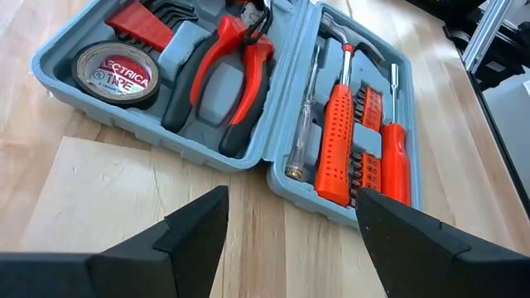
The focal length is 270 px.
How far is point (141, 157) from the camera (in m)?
0.152
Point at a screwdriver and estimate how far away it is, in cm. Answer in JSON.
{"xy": [394, 161], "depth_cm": 21.0}
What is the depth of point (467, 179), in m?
0.286
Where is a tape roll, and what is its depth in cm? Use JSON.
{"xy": [114, 70], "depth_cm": 15.4}
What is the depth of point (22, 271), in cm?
3.6
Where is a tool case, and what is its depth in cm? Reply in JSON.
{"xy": [293, 34], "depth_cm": 22.7}
